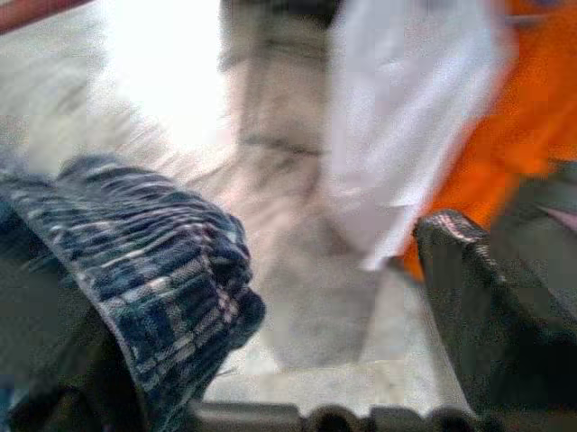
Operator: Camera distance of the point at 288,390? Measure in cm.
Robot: 81.0
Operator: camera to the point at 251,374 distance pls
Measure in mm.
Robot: 813
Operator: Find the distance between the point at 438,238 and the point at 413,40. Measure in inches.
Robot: 26.6
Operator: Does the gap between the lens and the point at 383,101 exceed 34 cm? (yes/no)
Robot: yes
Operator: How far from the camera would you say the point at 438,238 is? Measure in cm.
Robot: 8.7
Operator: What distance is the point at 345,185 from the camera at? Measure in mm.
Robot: 844
